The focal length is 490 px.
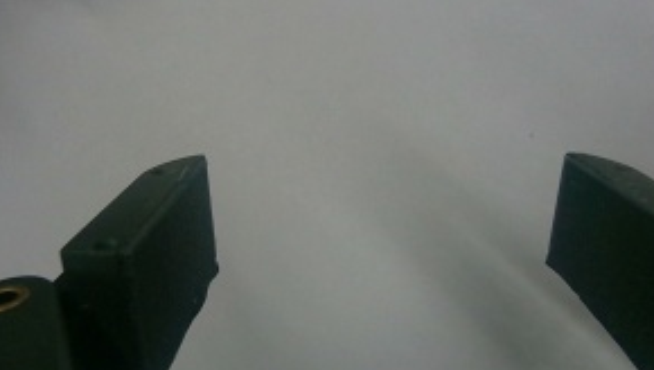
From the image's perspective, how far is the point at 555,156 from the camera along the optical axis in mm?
151

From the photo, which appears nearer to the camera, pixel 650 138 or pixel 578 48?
pixel 650 138

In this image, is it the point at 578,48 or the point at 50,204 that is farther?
the point at 50,204

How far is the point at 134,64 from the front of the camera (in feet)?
0.75

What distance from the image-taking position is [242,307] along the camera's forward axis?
163 millimetres

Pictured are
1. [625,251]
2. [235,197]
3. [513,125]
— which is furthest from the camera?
[235,197]

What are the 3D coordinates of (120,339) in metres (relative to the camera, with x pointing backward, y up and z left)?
(-0.073, -0.023, 0.030)

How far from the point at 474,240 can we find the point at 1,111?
9.12 inches

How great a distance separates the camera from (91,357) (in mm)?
74

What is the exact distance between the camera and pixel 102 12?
0.25 m

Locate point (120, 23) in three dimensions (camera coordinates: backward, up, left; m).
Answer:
(-0.245, 0.079, 0.100)

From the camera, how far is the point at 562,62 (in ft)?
0.54

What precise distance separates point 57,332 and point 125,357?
1.4 cm

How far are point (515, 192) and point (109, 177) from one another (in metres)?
0.16

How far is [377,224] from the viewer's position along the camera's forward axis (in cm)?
16.0

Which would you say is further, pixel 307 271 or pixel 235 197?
pixel 235 197

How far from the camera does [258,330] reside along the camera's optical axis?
0.16 m

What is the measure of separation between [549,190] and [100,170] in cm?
17.4

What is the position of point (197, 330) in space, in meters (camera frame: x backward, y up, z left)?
(-0.165, -0.049, 0.043)

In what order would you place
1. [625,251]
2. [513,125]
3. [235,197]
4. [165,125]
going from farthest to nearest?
1. [165,125]
2. [235,197]
3. [513,125]
4. [625,251]

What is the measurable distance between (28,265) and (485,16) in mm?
203

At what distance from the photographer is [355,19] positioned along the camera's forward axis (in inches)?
7.87

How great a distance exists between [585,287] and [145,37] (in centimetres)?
21.6
